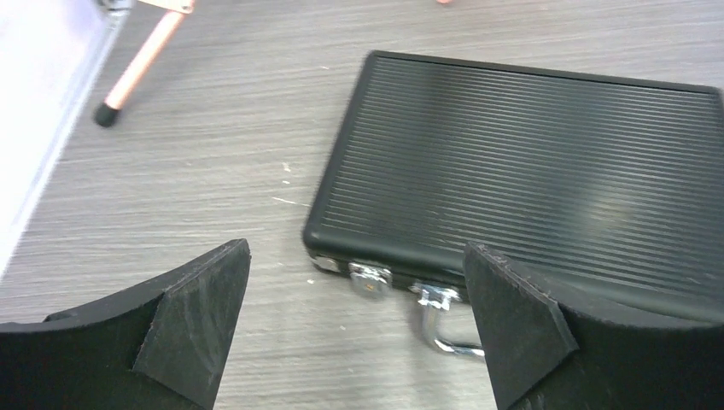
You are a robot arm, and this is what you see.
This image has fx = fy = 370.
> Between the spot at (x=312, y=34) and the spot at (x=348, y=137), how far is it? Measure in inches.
9.4
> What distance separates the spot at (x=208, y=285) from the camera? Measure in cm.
11.1
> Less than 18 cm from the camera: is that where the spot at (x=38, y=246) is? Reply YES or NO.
NO
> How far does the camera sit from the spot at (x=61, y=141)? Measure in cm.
39.3
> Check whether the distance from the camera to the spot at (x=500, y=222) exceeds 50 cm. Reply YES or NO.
NO
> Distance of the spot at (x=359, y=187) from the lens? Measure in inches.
10.3
